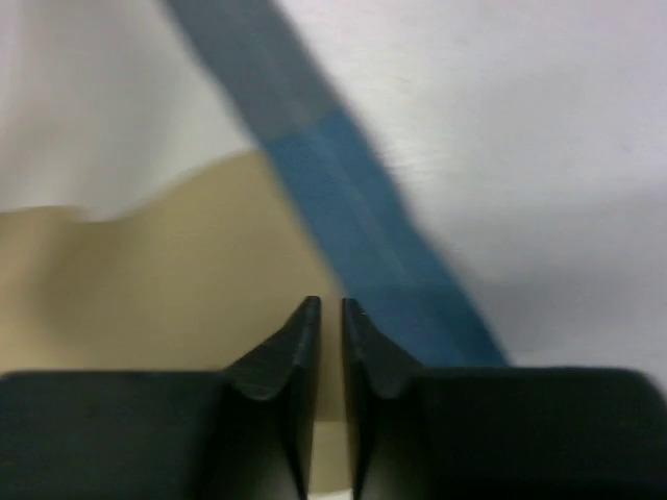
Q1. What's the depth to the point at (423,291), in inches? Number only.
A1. 8.1

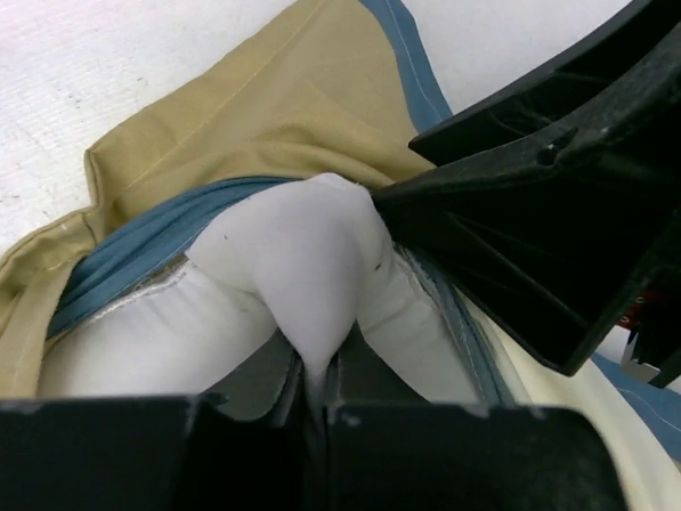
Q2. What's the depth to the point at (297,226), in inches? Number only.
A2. 5.2

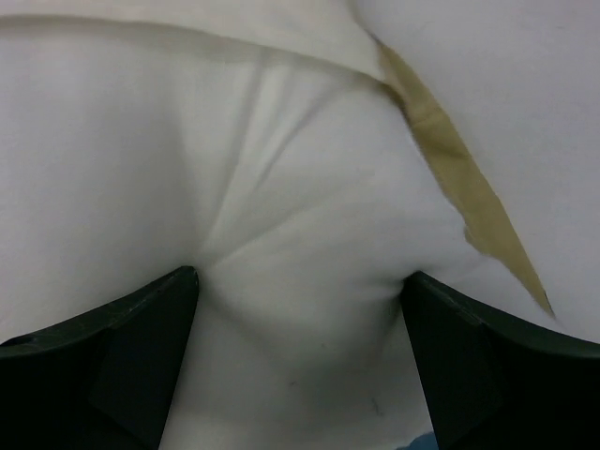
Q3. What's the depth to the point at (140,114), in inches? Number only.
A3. 5.3

